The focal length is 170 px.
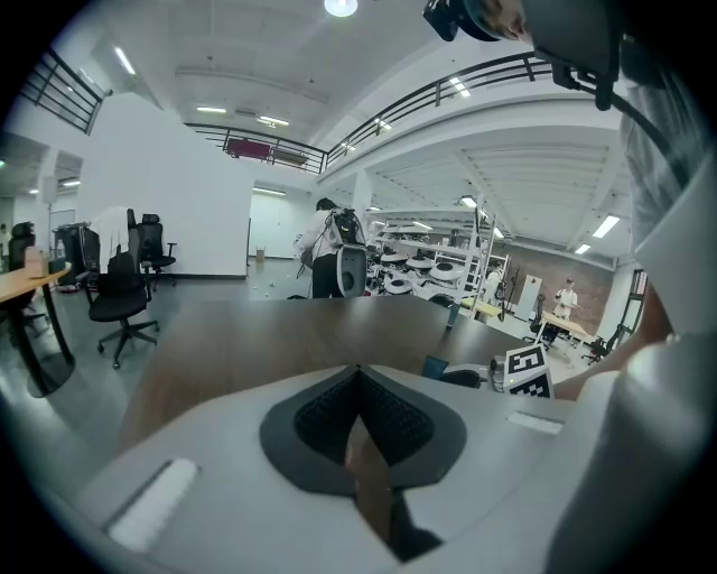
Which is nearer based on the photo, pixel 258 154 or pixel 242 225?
pixel 242 225

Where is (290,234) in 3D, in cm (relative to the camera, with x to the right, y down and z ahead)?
(-230.4, -169.4, 551.1)

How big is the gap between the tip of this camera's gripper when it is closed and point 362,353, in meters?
0.320

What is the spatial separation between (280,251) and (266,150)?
3.179m

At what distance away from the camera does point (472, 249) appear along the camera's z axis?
4.447 feet

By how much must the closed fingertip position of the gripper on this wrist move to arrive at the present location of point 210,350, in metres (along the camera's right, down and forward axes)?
(-0.328, 0.092, 0.175)

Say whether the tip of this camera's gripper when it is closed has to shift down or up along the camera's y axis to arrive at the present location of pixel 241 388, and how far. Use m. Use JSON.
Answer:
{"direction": "down", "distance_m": 0.126}

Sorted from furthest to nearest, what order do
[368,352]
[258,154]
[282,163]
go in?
[282,163] > [258,154] > [368,352]

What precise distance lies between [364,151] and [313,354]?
3.262 meters

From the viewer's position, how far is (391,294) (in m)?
2.353

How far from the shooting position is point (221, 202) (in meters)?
2.382

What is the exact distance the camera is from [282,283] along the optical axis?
3296 mm

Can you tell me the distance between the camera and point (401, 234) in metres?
2.213

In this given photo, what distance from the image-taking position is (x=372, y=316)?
25.24 inches

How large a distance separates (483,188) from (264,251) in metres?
6.030

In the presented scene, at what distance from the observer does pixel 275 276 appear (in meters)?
3.648

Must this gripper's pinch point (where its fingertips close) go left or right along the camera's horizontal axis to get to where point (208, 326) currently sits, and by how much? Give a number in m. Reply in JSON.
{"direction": "left", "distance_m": 0.402}

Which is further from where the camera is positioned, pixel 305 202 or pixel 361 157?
pixel 305 202

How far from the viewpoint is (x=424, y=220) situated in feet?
8.136

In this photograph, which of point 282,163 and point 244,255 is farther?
point 282,163

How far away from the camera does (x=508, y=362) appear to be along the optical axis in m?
0.190

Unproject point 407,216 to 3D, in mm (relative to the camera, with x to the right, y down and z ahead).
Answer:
(787, -1060, 2519)

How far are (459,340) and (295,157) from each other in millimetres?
5798

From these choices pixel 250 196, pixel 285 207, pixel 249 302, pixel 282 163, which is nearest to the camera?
pixel 249 302

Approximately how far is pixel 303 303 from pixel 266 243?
5470 millimetres

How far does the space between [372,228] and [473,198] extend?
6.524 feet

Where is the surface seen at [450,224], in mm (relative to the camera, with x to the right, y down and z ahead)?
(1360, -861, 2211)
